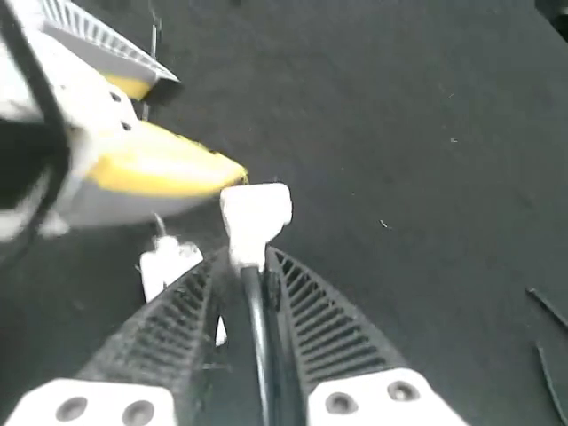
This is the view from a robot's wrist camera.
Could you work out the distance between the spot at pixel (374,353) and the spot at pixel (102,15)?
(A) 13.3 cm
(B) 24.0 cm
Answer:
(B)
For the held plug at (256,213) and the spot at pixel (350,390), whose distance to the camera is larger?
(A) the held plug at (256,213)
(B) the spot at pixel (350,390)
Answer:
(A)
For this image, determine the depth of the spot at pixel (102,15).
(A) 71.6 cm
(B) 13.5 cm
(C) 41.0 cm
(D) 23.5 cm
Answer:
(D)
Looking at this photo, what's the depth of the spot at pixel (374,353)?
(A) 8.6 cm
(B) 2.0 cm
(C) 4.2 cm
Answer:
(A)
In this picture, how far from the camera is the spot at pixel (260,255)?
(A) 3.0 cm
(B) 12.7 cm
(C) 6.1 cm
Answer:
(B)
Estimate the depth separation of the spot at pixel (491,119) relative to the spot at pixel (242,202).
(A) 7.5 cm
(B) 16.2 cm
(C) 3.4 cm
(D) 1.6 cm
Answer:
(B)
